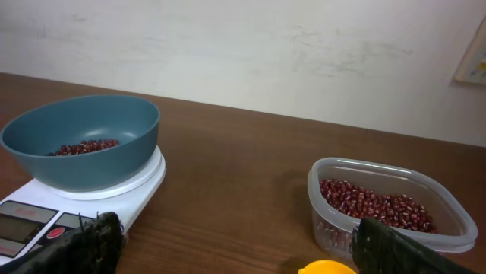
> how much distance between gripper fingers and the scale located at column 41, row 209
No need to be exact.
30 cm.
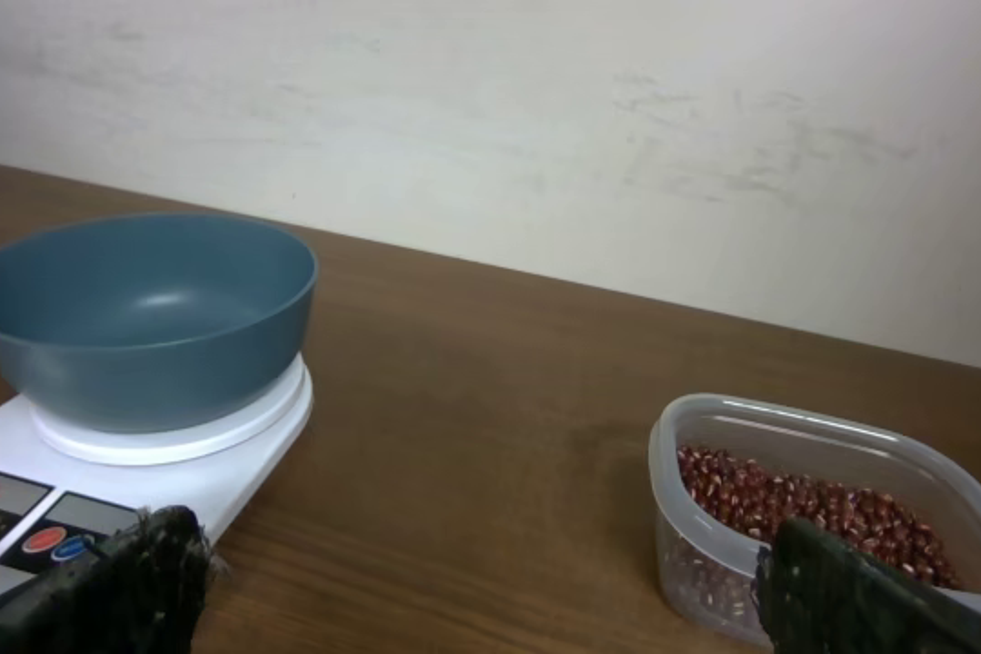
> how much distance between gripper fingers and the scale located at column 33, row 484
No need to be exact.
29 cm.
